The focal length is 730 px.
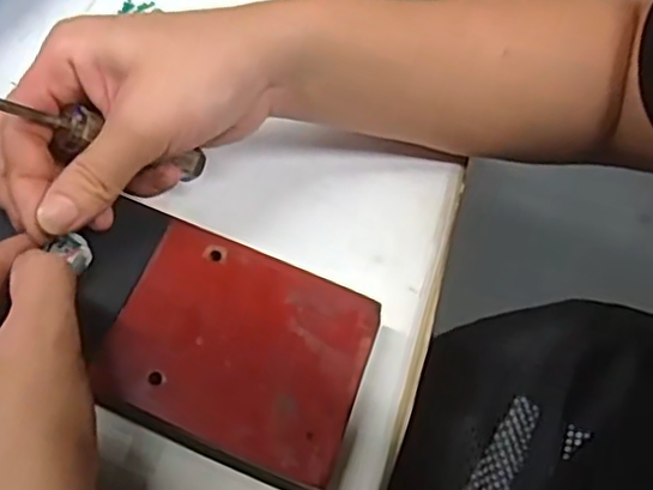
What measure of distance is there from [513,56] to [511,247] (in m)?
1.02

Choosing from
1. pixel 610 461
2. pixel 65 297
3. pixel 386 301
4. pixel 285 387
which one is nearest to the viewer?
pixel 65 297

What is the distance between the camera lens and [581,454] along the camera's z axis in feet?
1.32

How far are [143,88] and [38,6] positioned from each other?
18.1 cm

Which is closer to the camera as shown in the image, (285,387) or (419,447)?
(285,387)

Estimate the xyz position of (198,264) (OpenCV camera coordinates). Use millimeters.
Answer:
(-57, 8, 317)

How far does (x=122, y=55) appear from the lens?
27.3 centimetres

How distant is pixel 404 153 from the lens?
1.295 ft

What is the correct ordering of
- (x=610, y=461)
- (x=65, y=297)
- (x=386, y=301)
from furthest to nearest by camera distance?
1. (x=610, y=461)
2. (x=386, y=301)
3. (x=65, y=297)

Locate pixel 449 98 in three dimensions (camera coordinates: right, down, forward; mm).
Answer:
(56, -69, 351)

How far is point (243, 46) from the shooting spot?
0.28 meters

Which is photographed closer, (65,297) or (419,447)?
(65,297)

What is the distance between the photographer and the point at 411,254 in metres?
0.37

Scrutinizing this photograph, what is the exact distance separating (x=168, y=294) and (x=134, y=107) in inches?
3.29

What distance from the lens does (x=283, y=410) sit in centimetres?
29.7

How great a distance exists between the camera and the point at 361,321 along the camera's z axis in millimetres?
321

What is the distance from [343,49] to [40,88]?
0.13m

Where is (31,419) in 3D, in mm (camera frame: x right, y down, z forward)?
(-87, 52, 212)

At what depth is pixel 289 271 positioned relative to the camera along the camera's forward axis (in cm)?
32.6

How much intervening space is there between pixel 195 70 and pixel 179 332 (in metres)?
0.11

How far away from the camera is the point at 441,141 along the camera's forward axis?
0.38 meters

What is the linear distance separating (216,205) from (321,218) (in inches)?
2.11
